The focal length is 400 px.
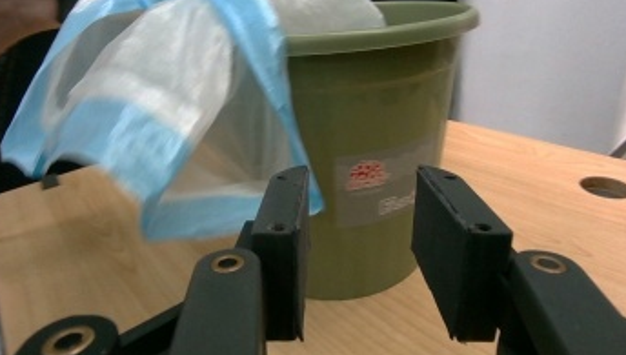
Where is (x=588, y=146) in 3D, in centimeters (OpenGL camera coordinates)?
(118.5, 13.3, -164.2)

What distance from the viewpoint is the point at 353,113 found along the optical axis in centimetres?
22.4

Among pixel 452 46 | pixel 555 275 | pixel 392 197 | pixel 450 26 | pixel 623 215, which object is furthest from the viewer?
pixel 623 215

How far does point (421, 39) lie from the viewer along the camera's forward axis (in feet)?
0.671

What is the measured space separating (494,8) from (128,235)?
1.807 meters

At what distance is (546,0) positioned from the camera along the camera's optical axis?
1545mm

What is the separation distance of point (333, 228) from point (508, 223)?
201mm

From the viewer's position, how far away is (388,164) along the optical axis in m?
0.247

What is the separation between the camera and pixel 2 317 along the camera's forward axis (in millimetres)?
325

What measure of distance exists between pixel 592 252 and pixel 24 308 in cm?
47.5

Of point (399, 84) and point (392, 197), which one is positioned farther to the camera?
point (392, 197)

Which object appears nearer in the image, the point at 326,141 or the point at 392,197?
the point at 326,141

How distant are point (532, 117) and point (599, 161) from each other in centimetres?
147.6

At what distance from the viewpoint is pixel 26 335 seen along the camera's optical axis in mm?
305

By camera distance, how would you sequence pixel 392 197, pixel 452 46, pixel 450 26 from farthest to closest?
pixel 392 197 → pixel 452 46 → pixel 450 26

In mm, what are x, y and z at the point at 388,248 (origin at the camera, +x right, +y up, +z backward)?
(55, -52, -286)

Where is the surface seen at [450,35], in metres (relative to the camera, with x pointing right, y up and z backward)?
(0.076, 0.079, -0.216)

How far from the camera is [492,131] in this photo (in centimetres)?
57.0

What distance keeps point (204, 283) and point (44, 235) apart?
461 mm

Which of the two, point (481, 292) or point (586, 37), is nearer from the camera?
point (481, 292)

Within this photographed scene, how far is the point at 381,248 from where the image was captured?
0.283 meters

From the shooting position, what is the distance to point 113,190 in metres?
0.515

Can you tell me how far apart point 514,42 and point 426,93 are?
1755 mm
